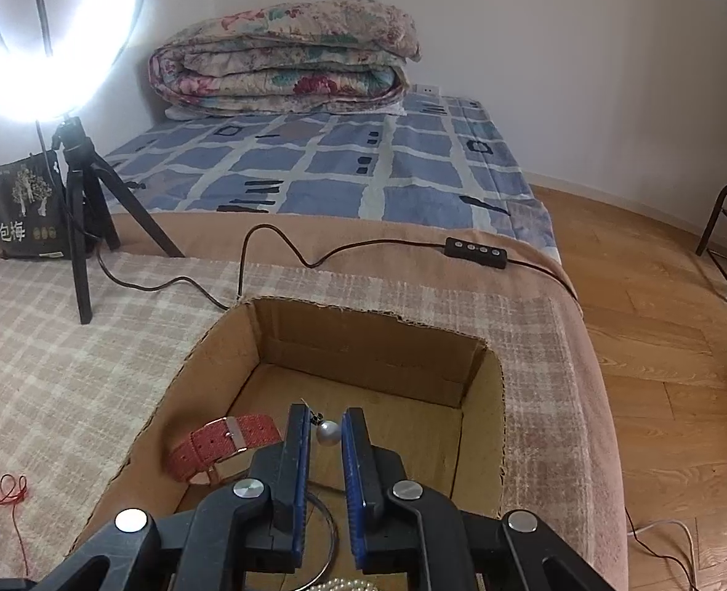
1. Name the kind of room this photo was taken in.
A bedroom with a wooden floor
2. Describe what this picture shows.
A gripper holds a pearl earring over an open cardboard box containing a red strap and a string of pearls, with a bed and a lit lamp on a tripod behind it.
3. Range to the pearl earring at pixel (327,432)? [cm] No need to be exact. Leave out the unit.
13
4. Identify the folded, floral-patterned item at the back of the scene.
It is a folded quilt or comforter.
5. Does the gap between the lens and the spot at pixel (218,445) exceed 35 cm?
No
